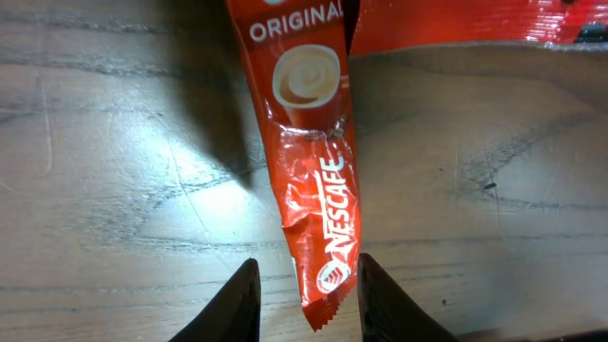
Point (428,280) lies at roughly 6.5 inches from the camera.
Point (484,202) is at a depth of 5.5 inches.
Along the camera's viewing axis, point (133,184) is 3.9 inches out.
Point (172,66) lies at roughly 3.3 inches from the camera.
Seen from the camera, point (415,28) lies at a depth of 3.3 inches.
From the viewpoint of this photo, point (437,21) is 3.2 inches away.
